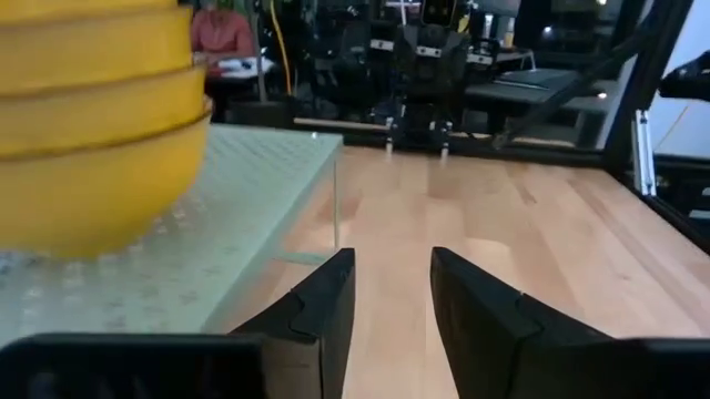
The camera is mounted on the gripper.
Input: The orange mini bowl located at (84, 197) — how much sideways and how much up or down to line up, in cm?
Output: Left: 10.3 centimeters; up: 1.6 centimeters
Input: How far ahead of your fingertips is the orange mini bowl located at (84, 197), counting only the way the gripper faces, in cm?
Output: 1.8 centimeters
